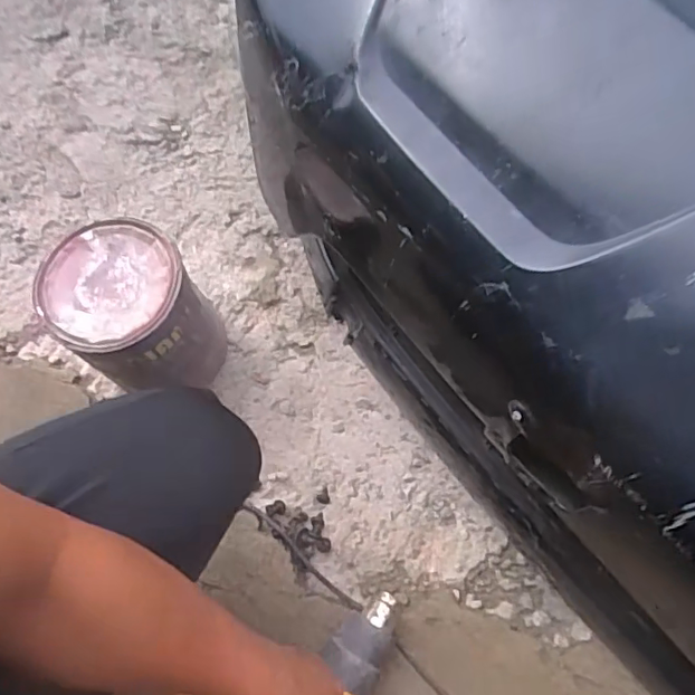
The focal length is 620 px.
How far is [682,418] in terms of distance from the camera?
32.6cm

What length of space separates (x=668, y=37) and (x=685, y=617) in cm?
33.3

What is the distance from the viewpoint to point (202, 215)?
962 mm

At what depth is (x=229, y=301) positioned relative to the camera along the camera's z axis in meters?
0.894

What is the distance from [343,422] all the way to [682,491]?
0.533 meters

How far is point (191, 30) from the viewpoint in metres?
1.151

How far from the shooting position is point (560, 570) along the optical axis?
1.855 feet

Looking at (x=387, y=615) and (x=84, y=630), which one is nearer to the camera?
(x=84, y=630)

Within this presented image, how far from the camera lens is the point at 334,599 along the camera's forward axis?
73.9 cm

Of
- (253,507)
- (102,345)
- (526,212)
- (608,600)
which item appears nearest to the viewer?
(526,212)

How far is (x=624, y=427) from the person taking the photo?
339 mm

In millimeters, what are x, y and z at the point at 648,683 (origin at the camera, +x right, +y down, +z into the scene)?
(273, 304, 559)

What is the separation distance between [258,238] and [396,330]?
40.4 cm

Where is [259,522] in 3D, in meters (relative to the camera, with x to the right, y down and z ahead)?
(-0.109, 0.218, 0.769)

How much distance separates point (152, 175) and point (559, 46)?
0.779m

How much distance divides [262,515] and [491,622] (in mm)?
302

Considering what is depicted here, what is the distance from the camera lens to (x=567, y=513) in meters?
0.425

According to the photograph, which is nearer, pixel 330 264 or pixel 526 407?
pixel 526 407

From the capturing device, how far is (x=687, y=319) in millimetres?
323

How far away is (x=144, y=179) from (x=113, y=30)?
355mm

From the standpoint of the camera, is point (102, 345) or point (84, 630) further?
point (102, 345)

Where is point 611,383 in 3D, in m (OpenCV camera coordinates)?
(0.146, 0.020, 0.341)

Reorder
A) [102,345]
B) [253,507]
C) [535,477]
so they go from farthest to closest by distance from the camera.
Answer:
[253,507] > [102,345] > [535,477]
